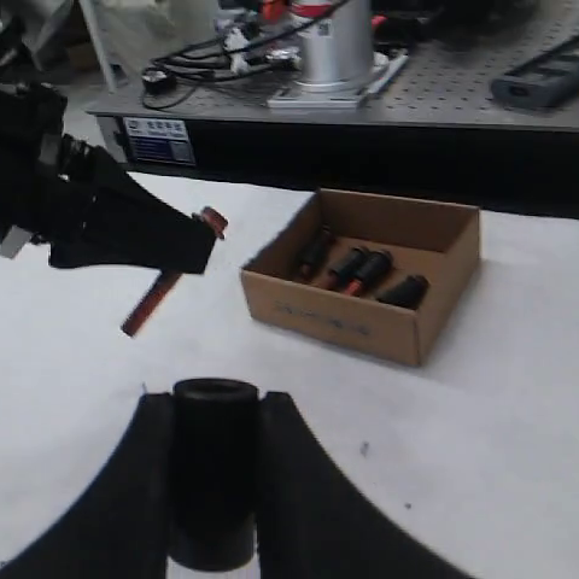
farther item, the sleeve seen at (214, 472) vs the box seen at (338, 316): The box.
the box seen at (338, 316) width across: 16cm.
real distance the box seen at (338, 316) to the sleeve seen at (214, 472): 36cm.
